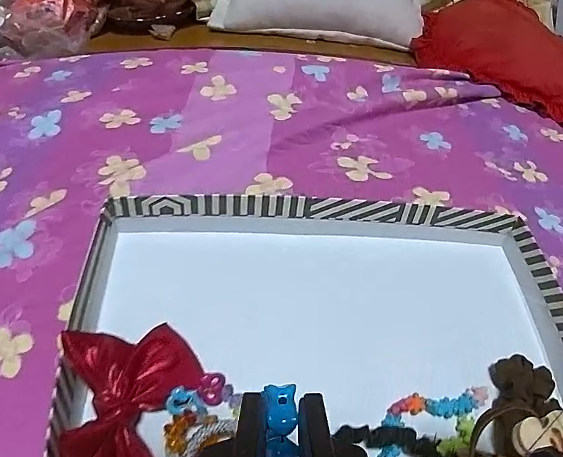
- Not the pixel distance, the real one: how far is pixel <249, 130> from pixel <44, 81>? Report lengths in cm.
- 32.4 cm.
- Which is more close to camera, pixel <134, 277> or pixel <475, 46>?
- Pixel <134, 277>.
- Which is the more faraway one, pixel <44, 81> or pixel <34, 273>?
- Pixel <44, 81>.
- How far does the camera sit from pixel <538, 423>? Report lengths in cm.
- 14.0 cm.
- How far off is pixel <249, 130> from whoever took this picture? Report lengths in cm.
- 43.4 cm.
- From where this photo was taken, how far away is pixel <213, 371>? Report lengths in cm.
- 25.4 cm.
- Calculate the distance from pixel <34, 273> to pixel <134, 277>. Report lengths in cm.
- 8.1 cm.
